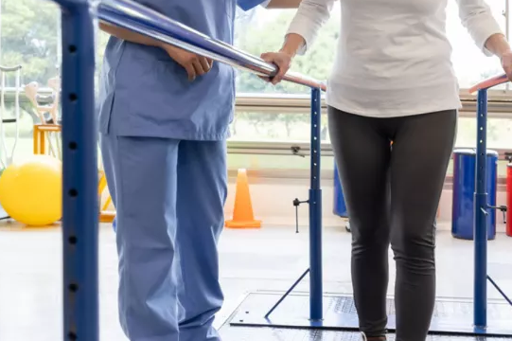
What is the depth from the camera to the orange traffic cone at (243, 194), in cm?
482.8
